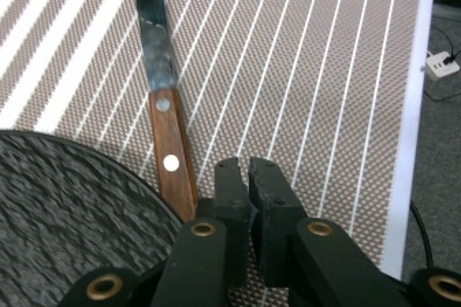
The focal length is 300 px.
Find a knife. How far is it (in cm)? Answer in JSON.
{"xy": [177, 187], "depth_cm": 12.0}
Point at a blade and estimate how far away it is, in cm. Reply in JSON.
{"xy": [155, 36], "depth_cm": 14.9}
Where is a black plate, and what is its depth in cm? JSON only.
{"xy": [44, 213], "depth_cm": 11.1}
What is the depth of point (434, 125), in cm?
79.7
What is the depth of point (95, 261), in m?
0.103
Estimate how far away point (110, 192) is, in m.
0.106
